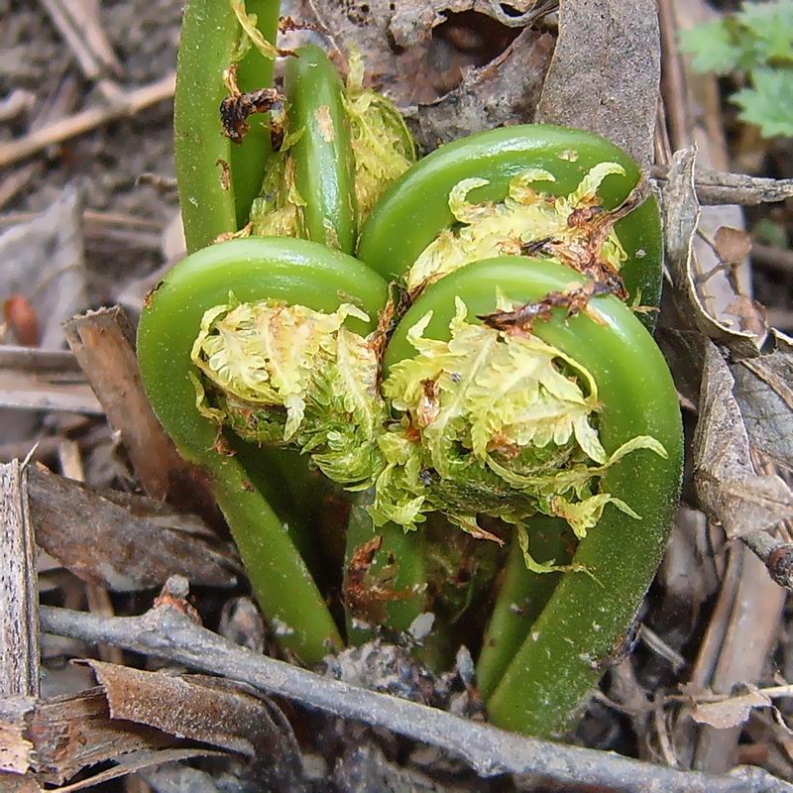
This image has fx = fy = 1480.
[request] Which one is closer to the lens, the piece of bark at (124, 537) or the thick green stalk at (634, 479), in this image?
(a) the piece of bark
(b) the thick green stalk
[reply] (b) the thick green stalk
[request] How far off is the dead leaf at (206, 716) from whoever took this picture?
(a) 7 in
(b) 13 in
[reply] (a) 7 in
